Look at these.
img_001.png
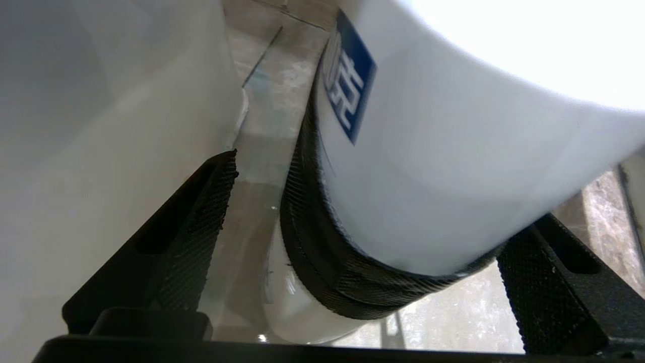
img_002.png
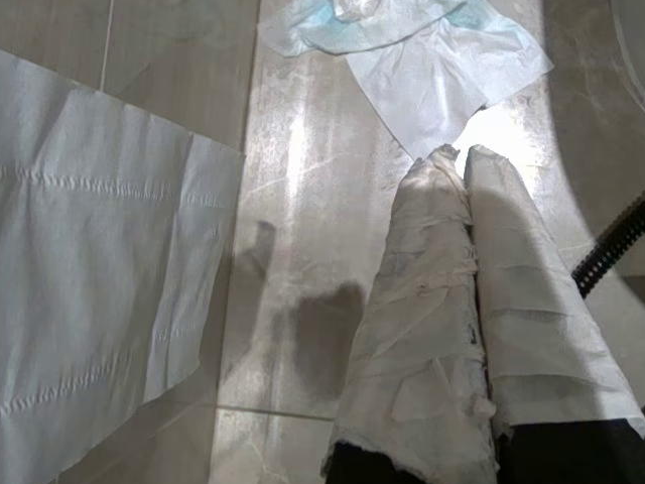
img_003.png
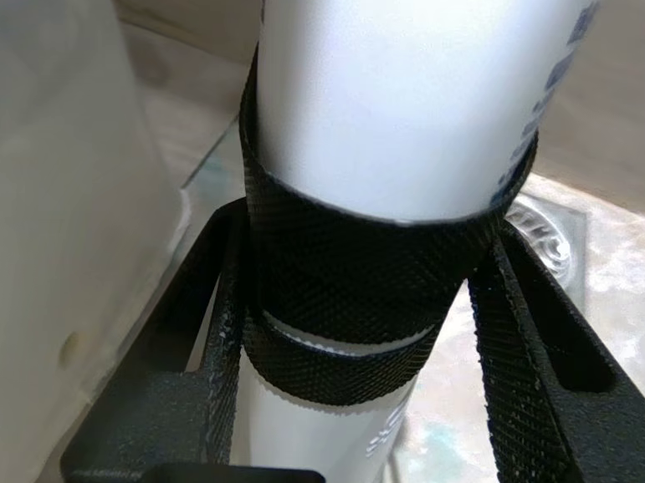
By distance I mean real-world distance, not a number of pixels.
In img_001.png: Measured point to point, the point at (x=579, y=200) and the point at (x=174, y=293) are 365 mm apart.
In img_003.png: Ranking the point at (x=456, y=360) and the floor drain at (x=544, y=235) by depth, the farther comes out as the floor drain at (x=544, y=235).
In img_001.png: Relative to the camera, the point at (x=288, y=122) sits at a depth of 341 mm.
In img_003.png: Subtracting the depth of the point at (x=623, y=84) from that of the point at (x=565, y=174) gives 58 mm.
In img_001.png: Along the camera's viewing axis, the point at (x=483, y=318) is 269 mm out.
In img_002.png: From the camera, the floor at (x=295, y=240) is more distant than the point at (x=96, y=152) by 449 mm.
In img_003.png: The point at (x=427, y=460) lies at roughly 273 mm from the camera.
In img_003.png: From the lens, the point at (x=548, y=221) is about 383 mm away.
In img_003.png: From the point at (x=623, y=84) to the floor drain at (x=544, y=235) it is 108 mm.
